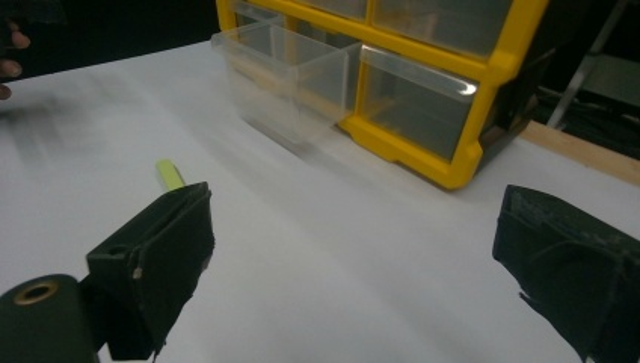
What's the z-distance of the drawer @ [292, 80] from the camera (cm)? roughly 27 centimeters
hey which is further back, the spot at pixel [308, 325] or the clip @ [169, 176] the clip @ [169, 176]
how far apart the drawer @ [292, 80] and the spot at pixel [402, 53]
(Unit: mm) roughly 100 millimeters
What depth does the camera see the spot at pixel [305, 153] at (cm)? roughly 35 centimeters
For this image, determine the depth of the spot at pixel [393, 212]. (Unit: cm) roughly 29 centimeters
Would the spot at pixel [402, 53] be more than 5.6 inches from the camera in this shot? yes
